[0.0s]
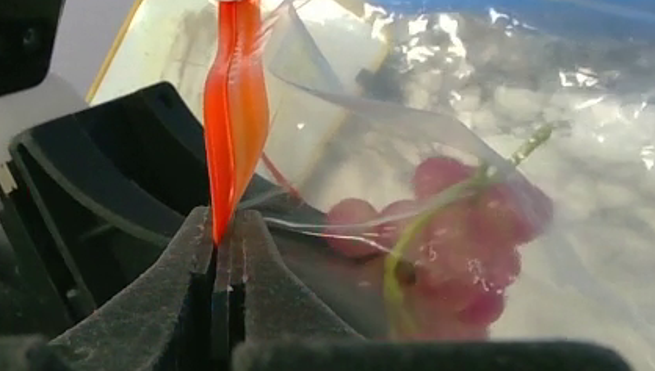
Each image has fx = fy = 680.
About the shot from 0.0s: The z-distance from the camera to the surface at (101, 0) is seventy centimetres.
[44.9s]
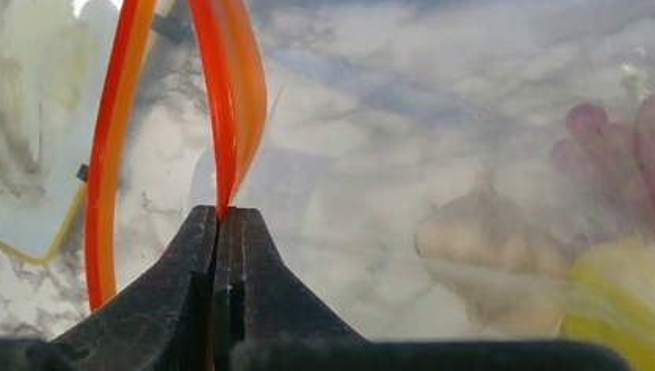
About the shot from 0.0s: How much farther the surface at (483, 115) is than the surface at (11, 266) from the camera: twenty-four centimetres.
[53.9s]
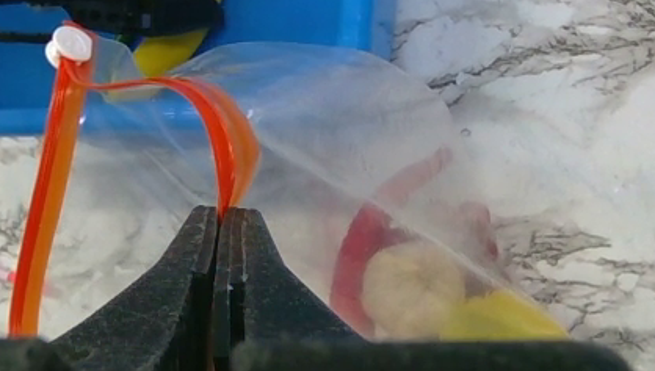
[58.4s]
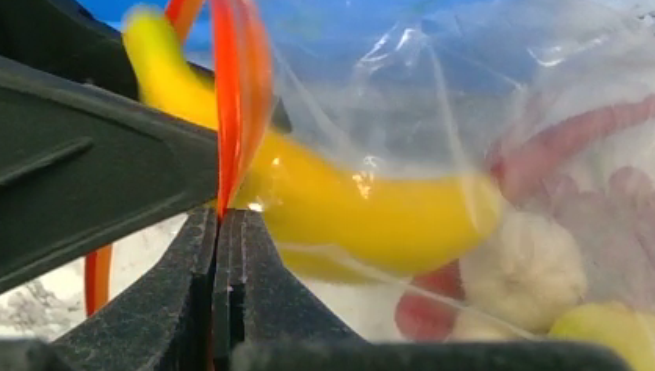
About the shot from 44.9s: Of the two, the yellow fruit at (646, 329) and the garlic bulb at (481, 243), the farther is the garlic bulb.
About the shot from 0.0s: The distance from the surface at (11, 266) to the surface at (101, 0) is fifty-three centimetres.
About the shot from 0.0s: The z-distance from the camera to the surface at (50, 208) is twenty centimetres.
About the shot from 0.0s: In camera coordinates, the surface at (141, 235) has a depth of twenty centimetres.
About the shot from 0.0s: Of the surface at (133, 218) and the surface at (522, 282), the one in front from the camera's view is the surface at (133, 218).
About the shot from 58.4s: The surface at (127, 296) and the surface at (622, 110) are twenty-nine centimetres apart.
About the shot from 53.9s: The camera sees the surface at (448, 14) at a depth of forty-five centimetres.
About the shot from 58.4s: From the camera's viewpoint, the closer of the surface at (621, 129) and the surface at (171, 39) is the surface at (171, 39).
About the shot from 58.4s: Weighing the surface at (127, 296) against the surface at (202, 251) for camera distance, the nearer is the surface at (127, 296).
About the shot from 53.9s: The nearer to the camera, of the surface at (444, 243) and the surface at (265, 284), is the surface at (265, 284).
